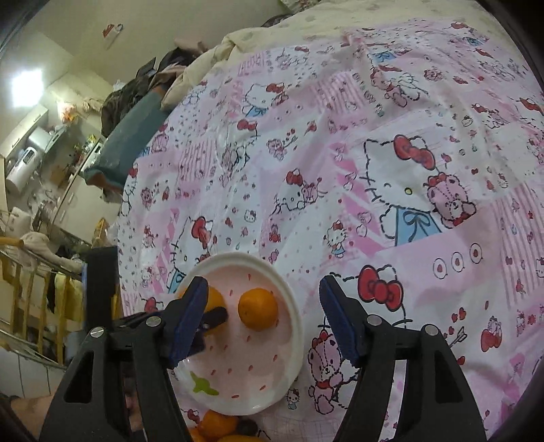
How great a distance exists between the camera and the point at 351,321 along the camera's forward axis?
2.95 inches

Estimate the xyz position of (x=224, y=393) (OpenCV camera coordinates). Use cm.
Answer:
(-4.6, 19.7, 18.6)

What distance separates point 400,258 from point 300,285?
0.344ft

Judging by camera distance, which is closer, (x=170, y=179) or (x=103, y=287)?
(x=103, y=287)

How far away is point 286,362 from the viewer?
0.579 feet

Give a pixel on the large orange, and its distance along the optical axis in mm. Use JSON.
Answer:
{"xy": [214, 299], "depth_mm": 223}

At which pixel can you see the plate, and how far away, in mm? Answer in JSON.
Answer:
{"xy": [295, 340], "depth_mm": 176}

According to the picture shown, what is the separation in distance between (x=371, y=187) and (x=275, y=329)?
18.4 cm

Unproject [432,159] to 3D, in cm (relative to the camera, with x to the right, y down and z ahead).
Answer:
(18.5, -7.3, 16.5)

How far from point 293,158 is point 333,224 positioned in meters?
0.12

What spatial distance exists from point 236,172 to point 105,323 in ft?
0.89

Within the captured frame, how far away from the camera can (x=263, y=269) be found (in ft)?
0.75

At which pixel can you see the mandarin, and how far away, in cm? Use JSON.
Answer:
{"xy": [258, 308], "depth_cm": 19.9}

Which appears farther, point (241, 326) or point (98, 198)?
point (98, 198)

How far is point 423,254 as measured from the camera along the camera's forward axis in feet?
0.47

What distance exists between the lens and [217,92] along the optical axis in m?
0.50

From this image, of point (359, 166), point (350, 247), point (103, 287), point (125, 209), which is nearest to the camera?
point (103, 287)

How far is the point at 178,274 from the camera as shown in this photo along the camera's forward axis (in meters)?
0.31

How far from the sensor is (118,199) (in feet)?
2.31

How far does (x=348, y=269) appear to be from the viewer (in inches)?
7.14
